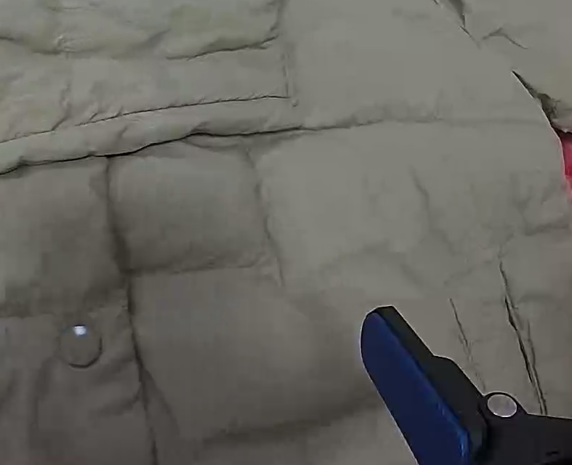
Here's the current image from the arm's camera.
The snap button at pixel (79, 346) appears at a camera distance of 139 mm.
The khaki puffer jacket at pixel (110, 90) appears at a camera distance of 154 mm.
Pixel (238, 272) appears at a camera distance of 165 mm.
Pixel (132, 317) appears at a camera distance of 149 mm.
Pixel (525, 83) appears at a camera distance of 229 mm.
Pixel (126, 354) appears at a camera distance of 144 mm.
